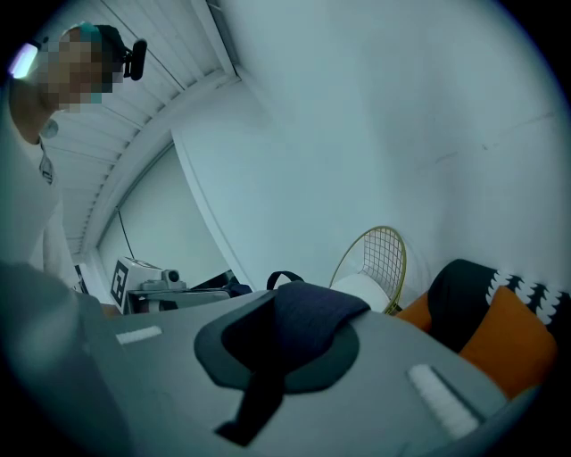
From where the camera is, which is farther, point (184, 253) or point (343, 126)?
point (184, 253)

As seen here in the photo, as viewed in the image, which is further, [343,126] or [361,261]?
[361,261]

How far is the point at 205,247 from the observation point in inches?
64.45

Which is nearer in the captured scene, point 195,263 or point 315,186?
point 315,186

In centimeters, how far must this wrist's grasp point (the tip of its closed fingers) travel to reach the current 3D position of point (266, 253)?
125.5

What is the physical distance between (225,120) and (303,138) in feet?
3.42

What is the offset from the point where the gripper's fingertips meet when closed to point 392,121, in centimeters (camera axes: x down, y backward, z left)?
(-39.5, -19.9, -36.3)

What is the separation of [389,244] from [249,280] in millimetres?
1305

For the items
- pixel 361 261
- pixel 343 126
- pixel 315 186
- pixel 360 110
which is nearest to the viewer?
pixel 360 110

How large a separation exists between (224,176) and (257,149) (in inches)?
17.33

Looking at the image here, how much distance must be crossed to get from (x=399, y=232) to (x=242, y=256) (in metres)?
1.32

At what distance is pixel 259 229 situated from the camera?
131.6 centimetres

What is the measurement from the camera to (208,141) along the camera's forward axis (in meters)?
1.29

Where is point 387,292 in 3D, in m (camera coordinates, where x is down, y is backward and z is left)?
(0.376, -0.608, -0.588)

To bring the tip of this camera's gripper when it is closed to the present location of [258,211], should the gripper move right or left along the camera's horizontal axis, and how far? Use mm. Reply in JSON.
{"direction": "left", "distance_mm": 241}

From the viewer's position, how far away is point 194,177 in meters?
1.34

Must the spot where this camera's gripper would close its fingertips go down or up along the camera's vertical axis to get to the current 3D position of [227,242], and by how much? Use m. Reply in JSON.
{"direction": "down", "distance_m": 0.121}

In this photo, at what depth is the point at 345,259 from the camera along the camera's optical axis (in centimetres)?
98.2

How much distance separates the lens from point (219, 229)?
1.36m

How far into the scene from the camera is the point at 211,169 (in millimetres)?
1312

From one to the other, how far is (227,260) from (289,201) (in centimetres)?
89.6

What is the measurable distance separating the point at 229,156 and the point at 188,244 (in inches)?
51.22

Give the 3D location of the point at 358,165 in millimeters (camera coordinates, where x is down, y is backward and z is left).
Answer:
(-300, -589, -370)

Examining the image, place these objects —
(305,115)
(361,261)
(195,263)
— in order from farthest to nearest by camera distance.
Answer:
1. (195,263)
2. (361,261)
3. (305,115)

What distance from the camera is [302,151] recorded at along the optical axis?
1059 millimetres

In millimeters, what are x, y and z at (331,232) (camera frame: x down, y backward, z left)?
(63, -1251, -457)

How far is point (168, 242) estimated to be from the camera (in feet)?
5.55
